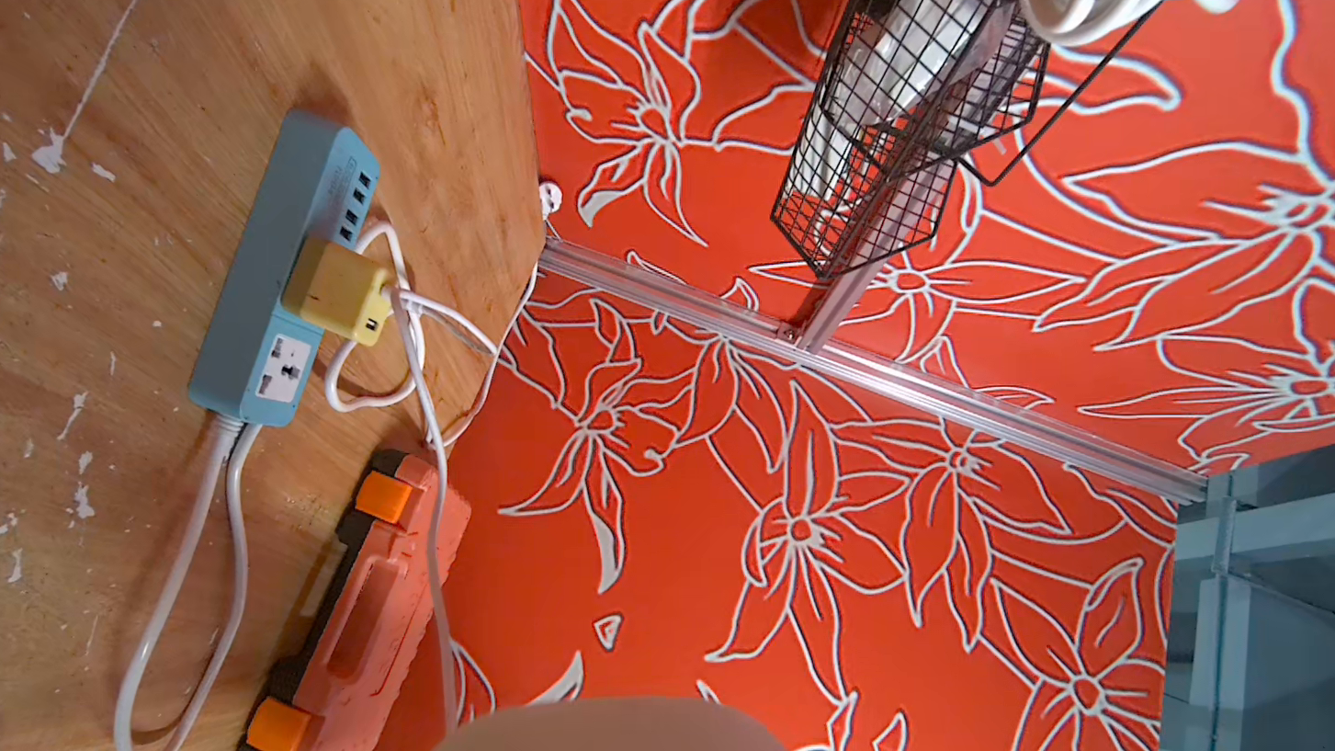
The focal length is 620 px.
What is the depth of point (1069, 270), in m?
0.633
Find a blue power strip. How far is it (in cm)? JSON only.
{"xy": [320, 180], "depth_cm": 32.6}
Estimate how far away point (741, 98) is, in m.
0.588
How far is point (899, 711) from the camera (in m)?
0.771
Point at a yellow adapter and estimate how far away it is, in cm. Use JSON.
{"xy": [338, 284], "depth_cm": 32.3}
